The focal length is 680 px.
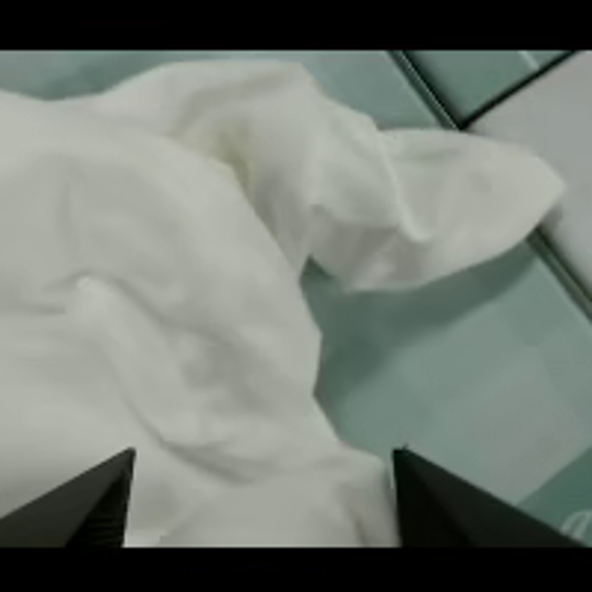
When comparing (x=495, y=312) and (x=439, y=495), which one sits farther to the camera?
(x=495, y=312)

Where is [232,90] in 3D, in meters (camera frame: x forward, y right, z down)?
(0.262, -0.024, -0.078)

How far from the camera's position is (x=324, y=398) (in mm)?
266

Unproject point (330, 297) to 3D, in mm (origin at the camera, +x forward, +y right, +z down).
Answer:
(272, 13, 1)

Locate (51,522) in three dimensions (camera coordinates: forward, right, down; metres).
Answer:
(0.137, -0.051, 0.047)

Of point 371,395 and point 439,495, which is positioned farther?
point 371,395

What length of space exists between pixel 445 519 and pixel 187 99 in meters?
0.180

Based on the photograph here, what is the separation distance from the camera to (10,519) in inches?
5.40

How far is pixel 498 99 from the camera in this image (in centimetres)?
28.9

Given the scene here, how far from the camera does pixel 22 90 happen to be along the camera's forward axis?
0.891 feet

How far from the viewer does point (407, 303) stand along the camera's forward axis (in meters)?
0.275

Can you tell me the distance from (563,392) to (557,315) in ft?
0.101

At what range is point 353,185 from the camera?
261 millimetres

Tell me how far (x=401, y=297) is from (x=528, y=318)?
0.170 ft

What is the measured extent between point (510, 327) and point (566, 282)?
3.0cm

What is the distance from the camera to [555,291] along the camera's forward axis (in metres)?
0.281

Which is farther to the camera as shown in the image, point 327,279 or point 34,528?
point 327,279

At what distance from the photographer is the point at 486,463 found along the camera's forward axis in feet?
0.882

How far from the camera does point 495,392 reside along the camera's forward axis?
27.3 centimetres

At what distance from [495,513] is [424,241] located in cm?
13.8

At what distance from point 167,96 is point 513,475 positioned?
19.9cm
